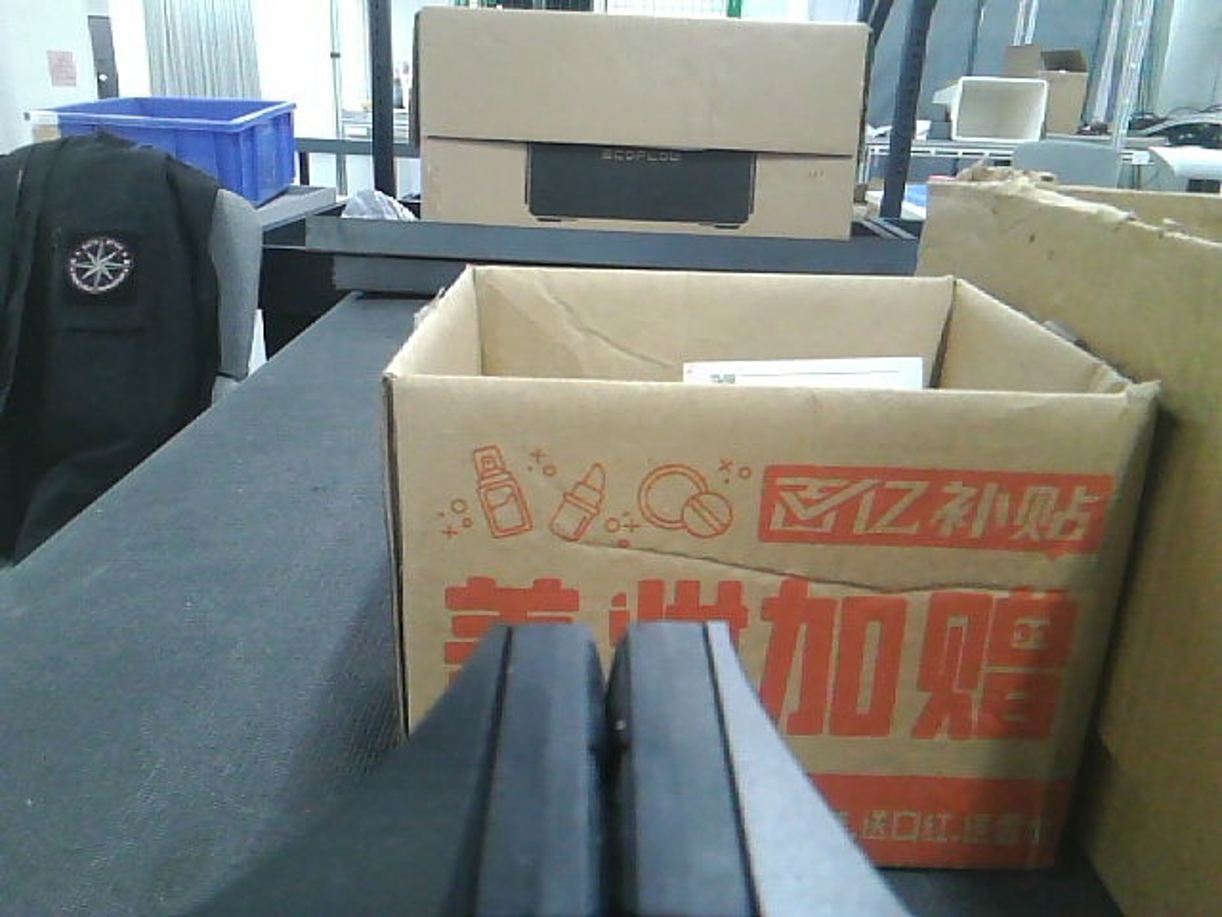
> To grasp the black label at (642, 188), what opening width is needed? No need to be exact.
8 centimetres.
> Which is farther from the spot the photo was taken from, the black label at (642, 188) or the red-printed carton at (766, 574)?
The black label.
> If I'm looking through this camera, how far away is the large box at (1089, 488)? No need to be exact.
27 centimetres.
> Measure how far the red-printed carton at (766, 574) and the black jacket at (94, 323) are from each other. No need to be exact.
106 centimetres.
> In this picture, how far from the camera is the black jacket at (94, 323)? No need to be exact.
112 centimetres.
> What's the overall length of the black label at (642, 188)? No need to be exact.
26 centimetres.
